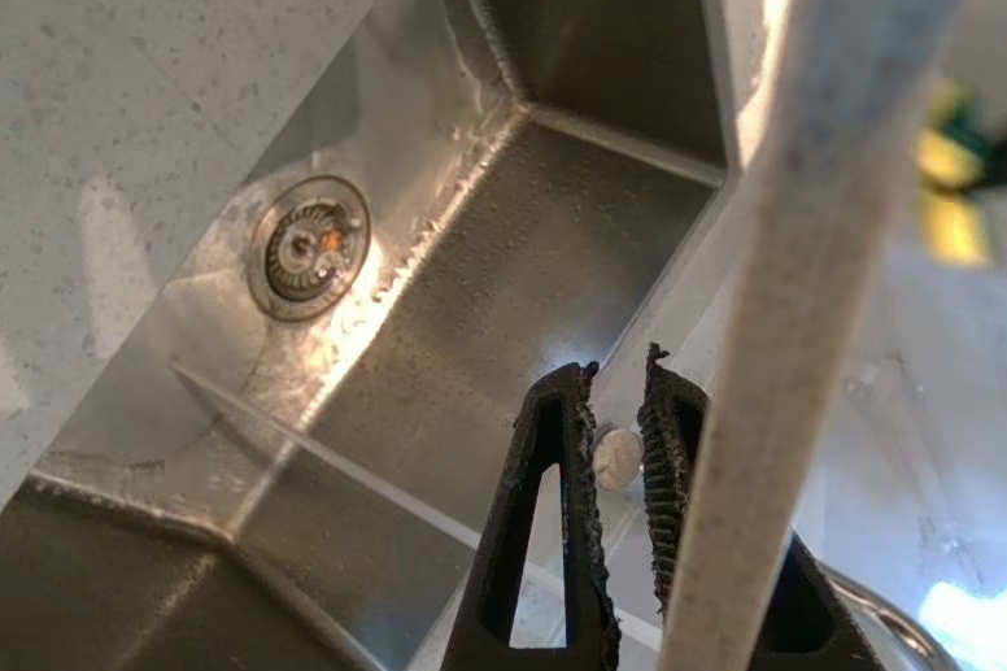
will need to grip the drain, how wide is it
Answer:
118 millimetres
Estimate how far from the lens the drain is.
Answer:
641 millimetres
